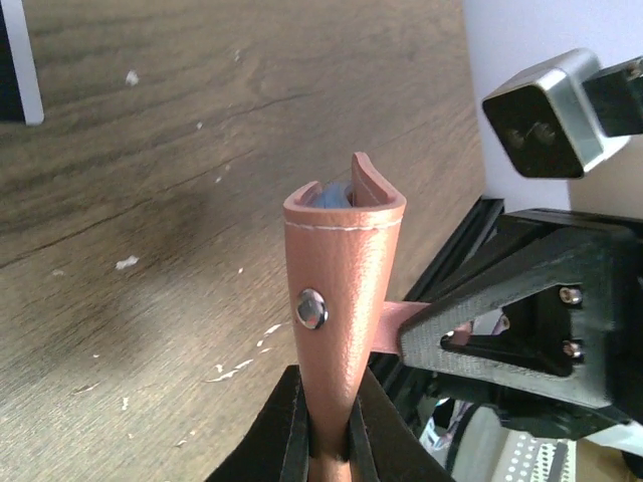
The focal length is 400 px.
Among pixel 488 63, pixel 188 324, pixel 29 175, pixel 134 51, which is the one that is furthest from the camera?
pixel 488 63

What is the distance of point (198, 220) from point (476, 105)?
43.8 centimetres

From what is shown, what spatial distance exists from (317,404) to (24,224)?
12.9 centimetres

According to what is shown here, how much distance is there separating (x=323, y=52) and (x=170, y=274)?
17.8cm

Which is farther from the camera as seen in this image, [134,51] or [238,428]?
[238,428]

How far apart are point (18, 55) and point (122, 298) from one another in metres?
0.095

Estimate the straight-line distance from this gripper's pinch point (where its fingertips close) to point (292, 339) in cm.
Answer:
15.5

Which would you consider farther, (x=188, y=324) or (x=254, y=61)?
(x=254, y=61)

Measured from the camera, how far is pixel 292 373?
8.4 centimetres

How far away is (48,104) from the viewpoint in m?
0.142

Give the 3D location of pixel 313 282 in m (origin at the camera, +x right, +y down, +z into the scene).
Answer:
(-0.002, 0.006, 0.064)

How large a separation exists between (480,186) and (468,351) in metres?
0.421

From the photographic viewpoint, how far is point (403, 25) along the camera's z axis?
348 mm

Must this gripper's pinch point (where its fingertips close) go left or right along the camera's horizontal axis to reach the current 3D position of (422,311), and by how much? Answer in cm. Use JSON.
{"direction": "right", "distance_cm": 3.6}

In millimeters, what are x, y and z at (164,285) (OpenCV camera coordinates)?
(-74, 19, 179)

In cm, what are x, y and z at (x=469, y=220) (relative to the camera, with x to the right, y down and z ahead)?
(18.3, -3.1, 49.9)

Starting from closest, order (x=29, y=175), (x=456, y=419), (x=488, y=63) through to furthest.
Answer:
1. (x=29, y=175)
2. (x=456, y=419)
3. (x=488, y=63)

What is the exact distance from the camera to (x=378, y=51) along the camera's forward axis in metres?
0.317

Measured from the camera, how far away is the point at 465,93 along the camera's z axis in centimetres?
47.0

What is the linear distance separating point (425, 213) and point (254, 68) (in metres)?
0.232

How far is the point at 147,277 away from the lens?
0.567 feet

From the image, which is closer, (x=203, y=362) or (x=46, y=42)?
(x=46, y=42)

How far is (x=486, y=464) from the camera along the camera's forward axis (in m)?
0.556

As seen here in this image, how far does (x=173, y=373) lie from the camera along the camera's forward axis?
0.602 ft

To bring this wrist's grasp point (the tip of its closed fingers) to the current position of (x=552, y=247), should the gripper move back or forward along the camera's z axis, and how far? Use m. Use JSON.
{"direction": "forward", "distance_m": 0.044}

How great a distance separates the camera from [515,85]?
0.487 ft

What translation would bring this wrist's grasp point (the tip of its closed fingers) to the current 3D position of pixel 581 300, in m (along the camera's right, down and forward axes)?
(0.089, -0.015, 0.042)
